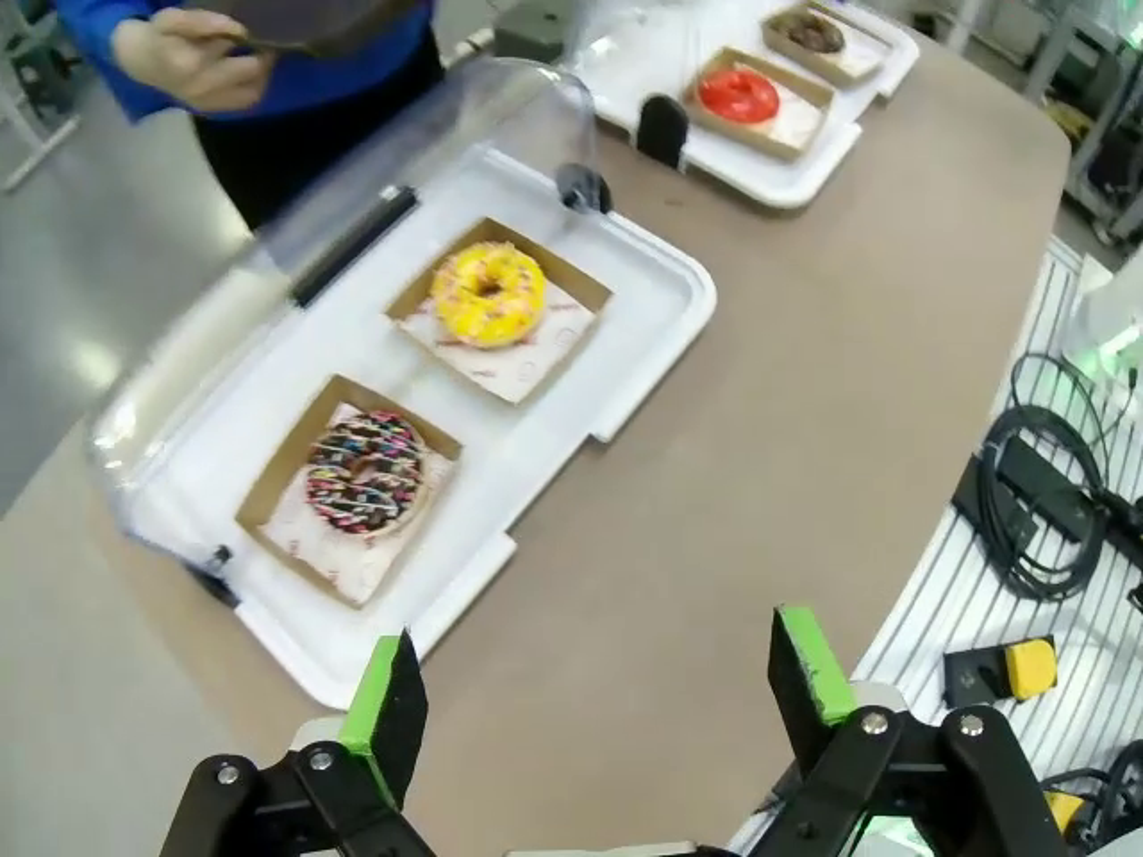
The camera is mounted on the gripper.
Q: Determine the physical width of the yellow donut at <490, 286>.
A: Approx. 9.0 centimeters
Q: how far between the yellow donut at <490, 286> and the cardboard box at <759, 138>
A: Approx. 31.6 centimeters
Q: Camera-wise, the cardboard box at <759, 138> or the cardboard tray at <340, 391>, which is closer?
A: The cardboard tray
